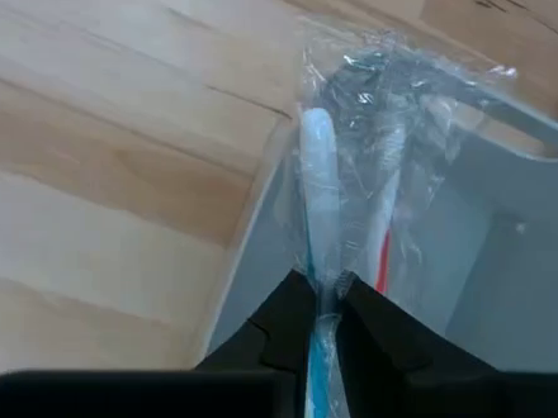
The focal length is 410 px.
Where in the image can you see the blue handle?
(318, 291)

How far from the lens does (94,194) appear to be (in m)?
0.177

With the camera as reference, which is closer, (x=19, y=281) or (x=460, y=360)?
(x=460, y=360)

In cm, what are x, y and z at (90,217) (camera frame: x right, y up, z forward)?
(-8.1, -0.4, 17.8)

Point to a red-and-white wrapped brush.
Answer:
[382, 246]

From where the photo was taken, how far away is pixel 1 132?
0.547 feet

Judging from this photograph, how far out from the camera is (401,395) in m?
0.057

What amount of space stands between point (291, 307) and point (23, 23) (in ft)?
0.531

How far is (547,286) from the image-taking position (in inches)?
6.87

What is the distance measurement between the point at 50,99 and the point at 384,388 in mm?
169

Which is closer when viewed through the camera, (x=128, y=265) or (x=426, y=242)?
(x=128, y=265)

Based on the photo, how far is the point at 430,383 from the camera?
0.054m

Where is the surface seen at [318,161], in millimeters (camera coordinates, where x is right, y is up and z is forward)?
(10, 12, 107)

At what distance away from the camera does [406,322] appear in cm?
7.4

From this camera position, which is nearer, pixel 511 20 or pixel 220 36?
pixel 220 36

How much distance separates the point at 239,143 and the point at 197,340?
0.094 m

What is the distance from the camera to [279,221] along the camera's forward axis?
0.628 feet

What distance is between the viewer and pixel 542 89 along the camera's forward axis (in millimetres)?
208

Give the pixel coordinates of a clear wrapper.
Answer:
(316,177)

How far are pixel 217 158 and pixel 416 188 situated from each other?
0.095 m
